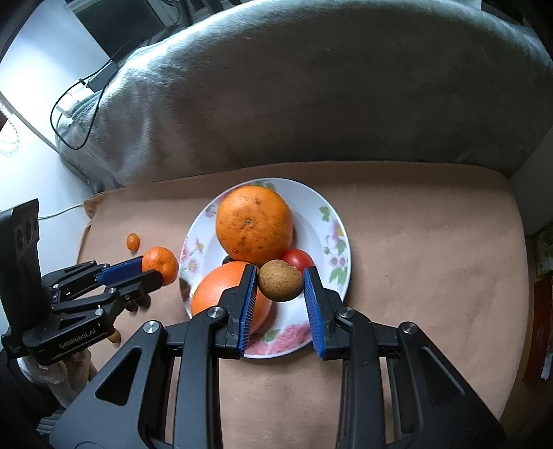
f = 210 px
Is the small brown fruit located at x=281, y=283 less than 0.014 meters wide? Return a boolean.
Answer: false
To be at the small brown fruit located at x=281, y=283, must the white floral plate located at x=319, y=229 go farther from the camera or closer to it?
Answer: closer
How does the red tomato located at x=296, y=258 compare with the small brown fruit located at x=281, y=283 in distance from the camera? Answer closer or farther.
Answer: farther
